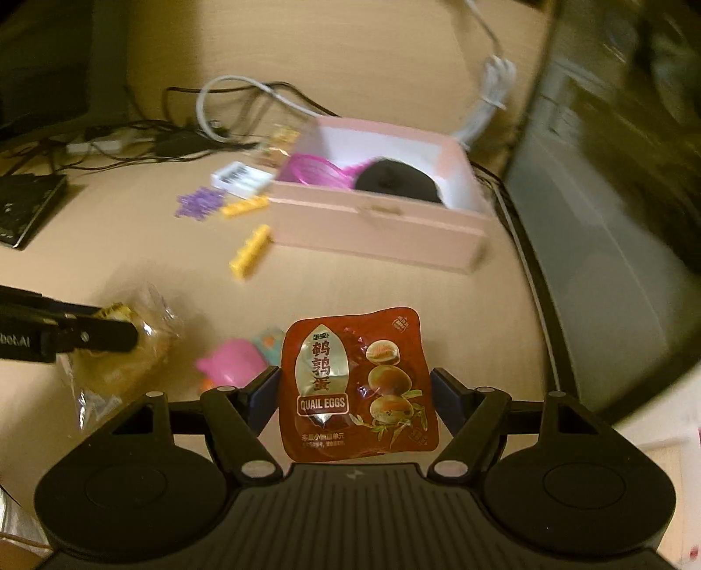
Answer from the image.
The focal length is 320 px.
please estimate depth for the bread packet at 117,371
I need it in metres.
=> I'd estimate 0.157m.
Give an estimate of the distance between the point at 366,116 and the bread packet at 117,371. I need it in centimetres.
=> It comes to 44.6cm.
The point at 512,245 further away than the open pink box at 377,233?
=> Yes
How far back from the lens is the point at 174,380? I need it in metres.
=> The camera is 0.210m from the point at 174,380.
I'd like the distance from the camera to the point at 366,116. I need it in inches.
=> About 17.0in.
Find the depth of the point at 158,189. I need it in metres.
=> 0.363m, roughly.
